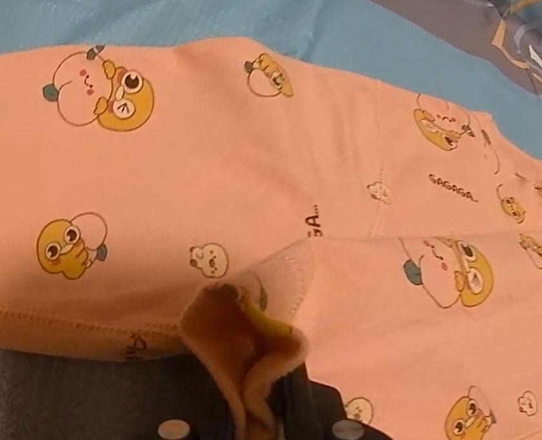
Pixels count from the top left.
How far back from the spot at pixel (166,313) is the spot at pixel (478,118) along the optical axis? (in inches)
5 in
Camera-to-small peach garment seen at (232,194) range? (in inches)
6 in
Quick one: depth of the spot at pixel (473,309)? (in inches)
6 in
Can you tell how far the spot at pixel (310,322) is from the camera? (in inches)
5 in
